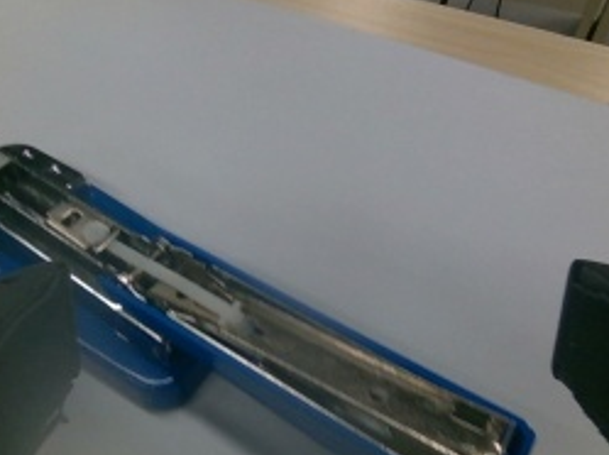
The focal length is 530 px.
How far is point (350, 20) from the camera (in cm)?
35.6
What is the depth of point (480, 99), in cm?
25.4
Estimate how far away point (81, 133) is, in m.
0.25
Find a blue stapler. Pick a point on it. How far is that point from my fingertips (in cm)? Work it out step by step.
Where the fingertips would meet: at (307, 277), depth ≈ 11.2 cm
Blue stapler: at (182, 319), depth ≈ 13.9 cm
Ahead = object depth - fingertip depth = 13.9 - 11.2 = 2.7 cm
Right of the fingertips ≈ -3.1 cm
Down from the fingertips ≈ 1.3 cm
Distance = sqrt(ahead^2 + right^2 + down^2) = sqrt(2.7^2 + (-3.1)^2 + 1.3^2) = 4.3 cm
